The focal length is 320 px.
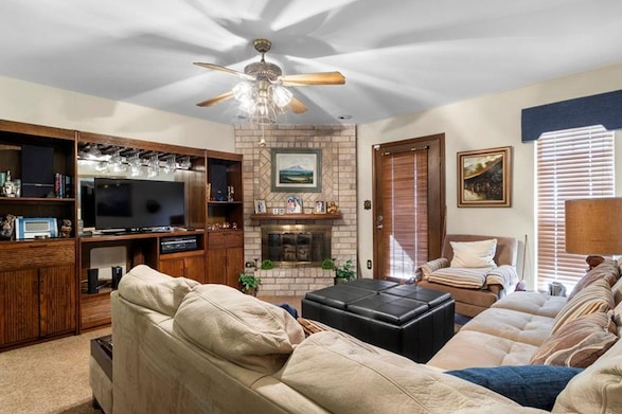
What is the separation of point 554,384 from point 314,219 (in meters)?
4.07

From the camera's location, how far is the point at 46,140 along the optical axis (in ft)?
10.4

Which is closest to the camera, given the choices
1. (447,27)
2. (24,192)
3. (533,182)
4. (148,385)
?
(148,385)

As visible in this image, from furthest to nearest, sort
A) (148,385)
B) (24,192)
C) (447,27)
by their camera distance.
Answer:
(24,192) > (447,27) > (148,385)

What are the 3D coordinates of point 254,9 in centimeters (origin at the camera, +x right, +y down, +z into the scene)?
(-36, -128, 206)

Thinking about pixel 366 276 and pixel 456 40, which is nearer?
pixel 456 40

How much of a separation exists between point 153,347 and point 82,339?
235 cm

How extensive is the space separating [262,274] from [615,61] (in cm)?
447

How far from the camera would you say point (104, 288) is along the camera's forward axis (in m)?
3.45

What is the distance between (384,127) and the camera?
4.72 metres

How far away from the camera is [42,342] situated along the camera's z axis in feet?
9.24

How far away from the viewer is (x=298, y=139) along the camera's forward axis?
485 cm

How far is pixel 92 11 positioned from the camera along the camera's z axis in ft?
6.71

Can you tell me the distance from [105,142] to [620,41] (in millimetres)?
4759

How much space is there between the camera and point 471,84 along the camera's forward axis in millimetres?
3423

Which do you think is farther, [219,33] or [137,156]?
[137,156]

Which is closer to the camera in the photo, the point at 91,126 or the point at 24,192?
the point at 24,192

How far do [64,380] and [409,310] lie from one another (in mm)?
2483

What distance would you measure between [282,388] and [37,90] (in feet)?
12.9

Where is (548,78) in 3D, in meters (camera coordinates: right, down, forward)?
(2.43, -1.31, 3.32)

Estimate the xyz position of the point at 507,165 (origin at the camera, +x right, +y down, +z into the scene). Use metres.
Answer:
(2.22, -0.46, 3.64)

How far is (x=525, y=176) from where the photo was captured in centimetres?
354

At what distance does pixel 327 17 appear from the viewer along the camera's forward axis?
2.17 m
